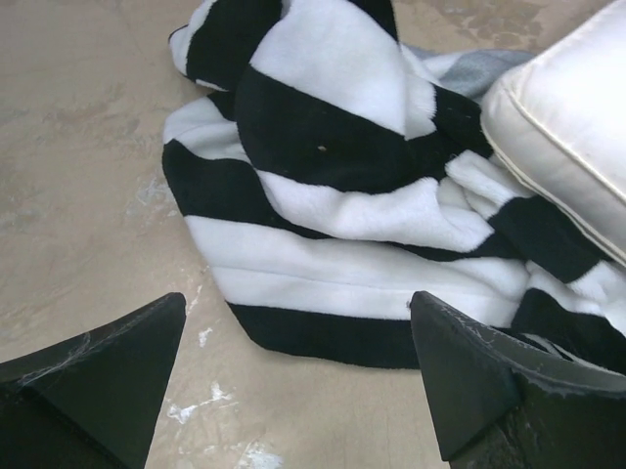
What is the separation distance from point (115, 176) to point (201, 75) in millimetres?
106

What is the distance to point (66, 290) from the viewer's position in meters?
0.27

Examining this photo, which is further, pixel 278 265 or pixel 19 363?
pixel 278 265

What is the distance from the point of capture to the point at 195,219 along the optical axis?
0.25 m

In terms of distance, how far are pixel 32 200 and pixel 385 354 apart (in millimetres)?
290

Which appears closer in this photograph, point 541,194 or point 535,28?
point 541,194

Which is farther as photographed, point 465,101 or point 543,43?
point 543,43

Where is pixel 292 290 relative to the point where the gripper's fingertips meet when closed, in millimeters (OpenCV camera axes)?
(-8, 9, 97)

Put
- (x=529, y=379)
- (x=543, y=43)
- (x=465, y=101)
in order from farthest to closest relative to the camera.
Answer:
(x=543, y=43)
(x=465, y=101)
(x=529, y=379)

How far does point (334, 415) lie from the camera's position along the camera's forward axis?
9.58 inches

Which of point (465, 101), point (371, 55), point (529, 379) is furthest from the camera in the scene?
point (465, 101)

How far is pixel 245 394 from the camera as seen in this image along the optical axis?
0.25 meters

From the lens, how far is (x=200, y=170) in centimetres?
26.6

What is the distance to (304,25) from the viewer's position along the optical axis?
0.21m

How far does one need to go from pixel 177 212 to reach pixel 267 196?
0.08 meters

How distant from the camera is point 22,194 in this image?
0.968 ft

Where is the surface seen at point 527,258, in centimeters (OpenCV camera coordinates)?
(13.9, 1.4, 25.1)

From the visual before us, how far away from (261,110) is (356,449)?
221mm

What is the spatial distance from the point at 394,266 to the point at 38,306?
0.818 feet

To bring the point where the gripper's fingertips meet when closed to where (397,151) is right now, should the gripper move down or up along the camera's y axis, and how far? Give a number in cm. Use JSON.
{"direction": "up", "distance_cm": 7.8}

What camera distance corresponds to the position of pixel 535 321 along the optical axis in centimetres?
22.9

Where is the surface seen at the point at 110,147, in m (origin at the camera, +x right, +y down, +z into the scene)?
(-0.172, -0.075, 0.312)

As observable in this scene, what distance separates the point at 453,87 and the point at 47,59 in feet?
1.19

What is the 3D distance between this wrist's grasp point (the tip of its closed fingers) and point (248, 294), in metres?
0.10

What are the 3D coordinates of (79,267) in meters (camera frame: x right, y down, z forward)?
(-0.174, 0.021, 0.275)

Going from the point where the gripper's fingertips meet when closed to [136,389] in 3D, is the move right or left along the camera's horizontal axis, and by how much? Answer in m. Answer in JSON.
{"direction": "left", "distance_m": 0.044}

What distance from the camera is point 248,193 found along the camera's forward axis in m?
0.26
